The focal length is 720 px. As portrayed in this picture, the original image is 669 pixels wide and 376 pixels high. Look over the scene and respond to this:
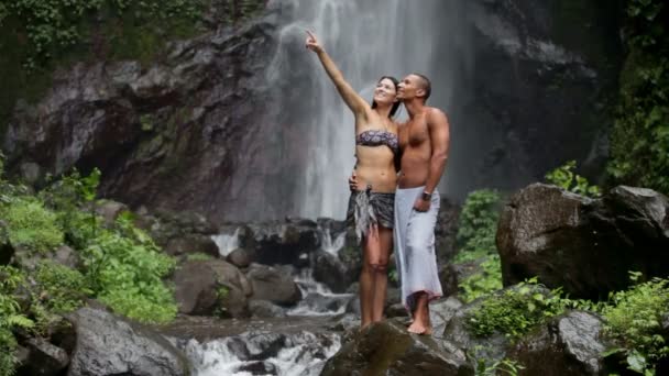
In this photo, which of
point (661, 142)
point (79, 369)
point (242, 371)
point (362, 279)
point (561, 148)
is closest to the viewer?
point (362, 279)

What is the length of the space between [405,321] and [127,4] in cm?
1505

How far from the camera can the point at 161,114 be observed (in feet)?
59.3

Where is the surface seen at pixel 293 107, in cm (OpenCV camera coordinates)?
(-116, -228, 2022)

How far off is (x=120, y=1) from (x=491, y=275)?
1292 centimetres

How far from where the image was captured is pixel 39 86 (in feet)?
57.5

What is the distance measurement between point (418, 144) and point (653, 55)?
8688mm

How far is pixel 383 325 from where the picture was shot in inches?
203

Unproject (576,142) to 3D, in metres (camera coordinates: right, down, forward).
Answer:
(5.86, -1.11, 17.39)

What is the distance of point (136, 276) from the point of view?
34.7 ft

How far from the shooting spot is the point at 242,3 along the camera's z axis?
1952 cm

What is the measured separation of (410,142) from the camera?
5434 millimetres

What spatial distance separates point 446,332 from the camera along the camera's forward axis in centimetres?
636

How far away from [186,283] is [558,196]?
20.4 ft

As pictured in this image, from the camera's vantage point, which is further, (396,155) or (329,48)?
(329,48)

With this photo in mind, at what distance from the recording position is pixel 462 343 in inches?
239

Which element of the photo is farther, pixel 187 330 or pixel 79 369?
pixel 187 330

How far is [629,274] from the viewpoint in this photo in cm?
666

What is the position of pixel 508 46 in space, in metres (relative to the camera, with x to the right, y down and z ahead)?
(4.45, -3.61, 18.30)

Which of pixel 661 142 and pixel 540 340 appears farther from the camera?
pixel 661 142

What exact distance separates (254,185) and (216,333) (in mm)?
10853

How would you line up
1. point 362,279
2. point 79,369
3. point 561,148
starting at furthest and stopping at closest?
point 561,148 > point 79,369 > point 362,279

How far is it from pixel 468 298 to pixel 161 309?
4.37 metres
